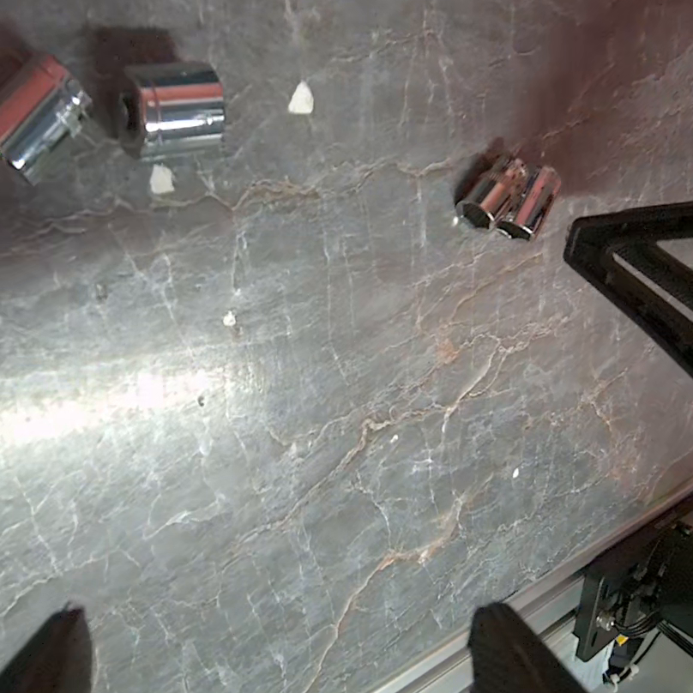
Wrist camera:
Q: Find the distance between the long chrome socket located at (x=501, y=184) and the shiny socket located at (x=38, y=109). (Unit: centimeters)
A: approximately 16.0 centimetres
Q: distance camera the shiny socket located at (x=38, y=109)
(Unit: centimeters)
A: approximately 11.7 centimetres
Q: What's the physical length of the shiny socket located at (x=38, y=109), in centimeters?
A: approximately 2.1 centimetres
Q: The long chrome socket located at (x=501, y=184) — depth, in centimeters?
A: approximately 21.0 centimetres
